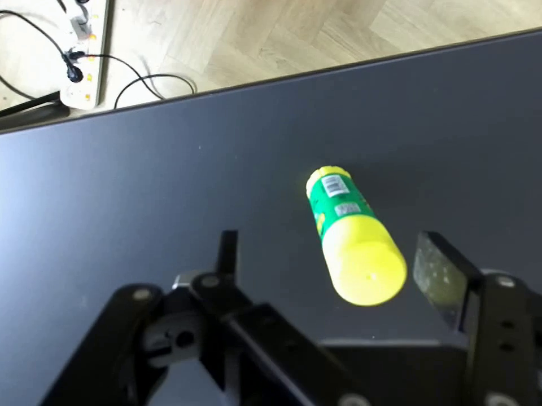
1. does the camera sit more than 54 centimetres from the point at [444, 140]
A) No
B) Yes
A
2. Given 38 centimetres, is the point at [317, 245] nearer the camera than that?
A) Yes
B) No
A
3. At what distance from the camera does the point at [117, 81] appear?
A) 259.2 centimetres
B) 184.5 centimetres
C) 93.4 centimetres
D) 131.3 centimetres
C
4. In this picture, how far from the camera is the point at [463, 354]?
A) 9.5 centimetres
B) 28.8 centimetres
C) 5.5 centimetres
D) 16.6 centimetres
A
5. I need the actual distance from the point at [317, 245] to the point at [444, 140], not the on-screen one.
A) 19.9 centimetres
B) 10.8 centimetres
B
6. I want to know how far the point at [148, 138] is from the camera.
A) 12.3 centimetres
B) 26.7 centimetres
C) 58.0 centimetres
D) 126.0 centimetres
B
